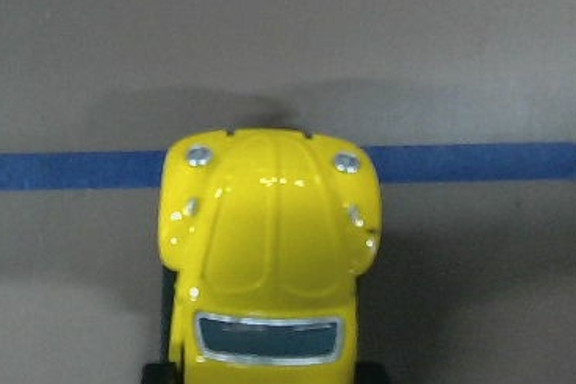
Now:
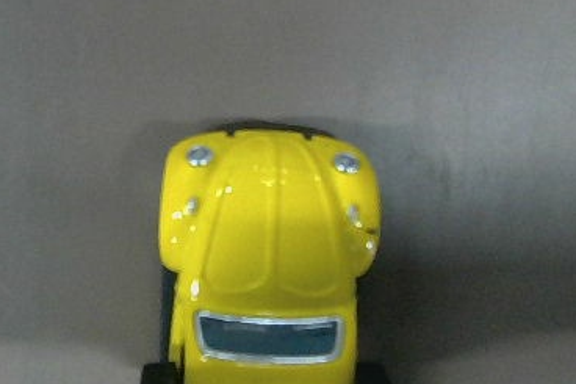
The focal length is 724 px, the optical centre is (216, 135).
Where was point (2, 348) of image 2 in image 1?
out of view
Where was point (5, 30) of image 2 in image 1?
[28, 276]
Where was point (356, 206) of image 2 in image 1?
moved
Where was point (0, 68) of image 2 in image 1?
[25, 307]
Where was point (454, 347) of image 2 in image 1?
out of view
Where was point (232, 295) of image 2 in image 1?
moved
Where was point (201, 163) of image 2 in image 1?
moved
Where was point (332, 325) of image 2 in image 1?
moved
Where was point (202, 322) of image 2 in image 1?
moved
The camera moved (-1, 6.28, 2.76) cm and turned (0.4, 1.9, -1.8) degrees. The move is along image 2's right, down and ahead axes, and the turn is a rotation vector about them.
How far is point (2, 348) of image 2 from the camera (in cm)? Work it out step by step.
Same point in image 1: out of view, so can't triangulate
Depth: about 18.0 cm
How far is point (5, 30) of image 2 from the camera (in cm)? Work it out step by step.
Same point in image 1: (28, 276)
Lens distortion: small
Corrected for the turn = (28, 276) rotated by (-0.4, -1.9, 1.8) degrees = (-3, 276)
Shift in y = 276 - 30 = 246 px
Pixels from centre = 276 - 135 = 141 px
Depth = (focal length * move down - pixels from centre * move ahead) / shift = (724 * 6.28 - 141 * 2.76) / 246 = (4546.72 - 389.16) / 246 = 4157.56 / 246 = 16.9 cm
